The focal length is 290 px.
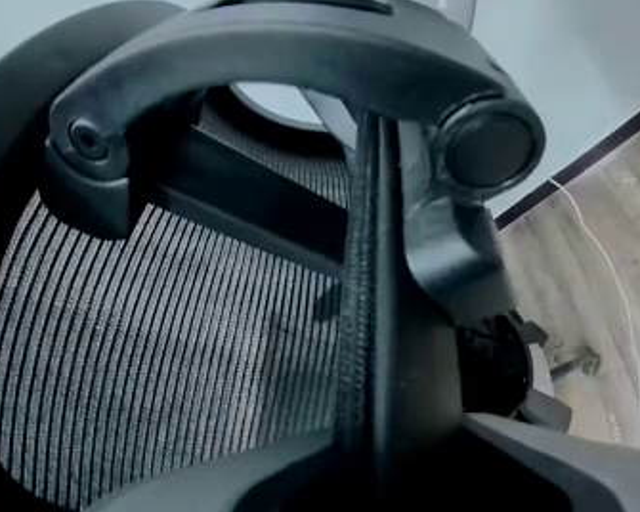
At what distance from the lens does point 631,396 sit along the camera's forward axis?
496 mm

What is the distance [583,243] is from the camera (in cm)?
81.4

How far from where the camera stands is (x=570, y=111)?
725mm

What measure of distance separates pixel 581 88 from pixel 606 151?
33.5cm

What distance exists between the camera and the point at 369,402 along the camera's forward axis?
7.0 cm

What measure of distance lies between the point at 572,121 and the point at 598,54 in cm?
26.3

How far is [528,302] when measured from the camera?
3.241ft

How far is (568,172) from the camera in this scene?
900 millimetres

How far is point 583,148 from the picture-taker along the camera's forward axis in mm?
804

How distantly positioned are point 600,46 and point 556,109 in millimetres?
269

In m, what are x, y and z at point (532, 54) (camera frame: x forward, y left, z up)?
(0.638, -0.595, 0.652)

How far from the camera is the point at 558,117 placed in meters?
0.755

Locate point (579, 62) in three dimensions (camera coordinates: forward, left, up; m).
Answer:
(0.596, -0.772, 0.671)

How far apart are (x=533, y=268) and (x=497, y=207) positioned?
330 millimetres
